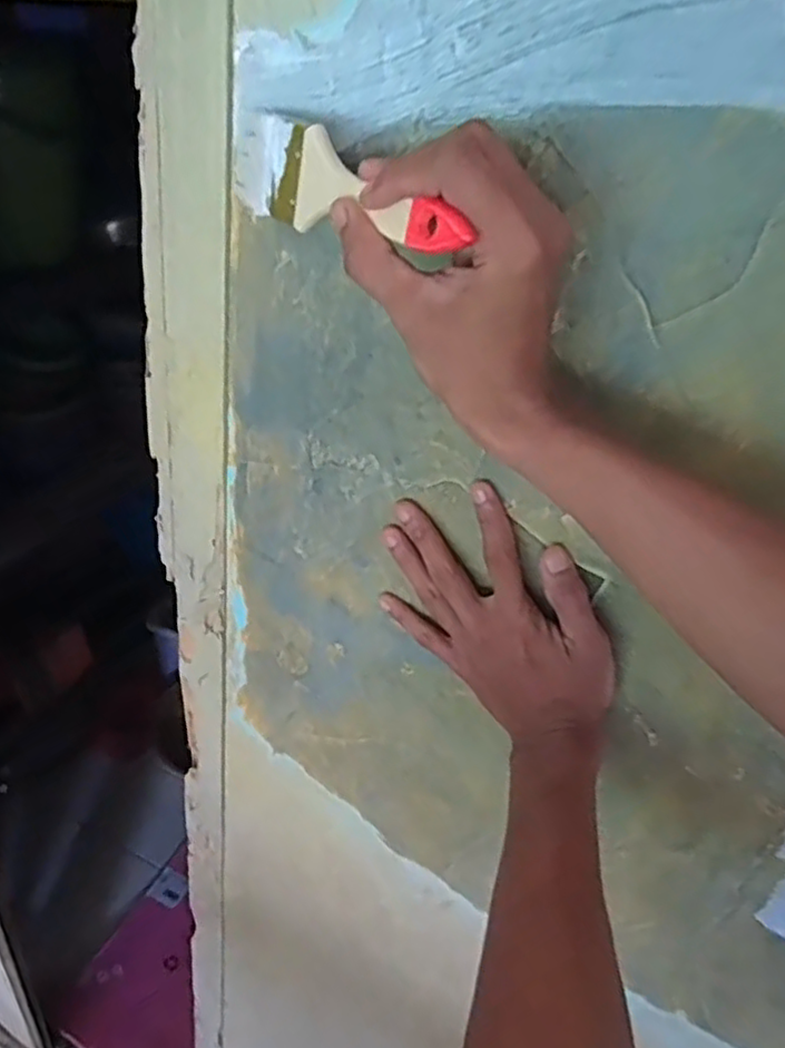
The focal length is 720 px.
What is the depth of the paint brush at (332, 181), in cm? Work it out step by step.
Opposite edges: (288, 125), (475, 242)
True size across the view ≈ 10.3 cm
Apparent size = √((475 − 288)² + (242 − 125)²) = 221 px
Depth = focal length × true size / apparent size = 720 × 10.3 / 221 = 33.6 cm
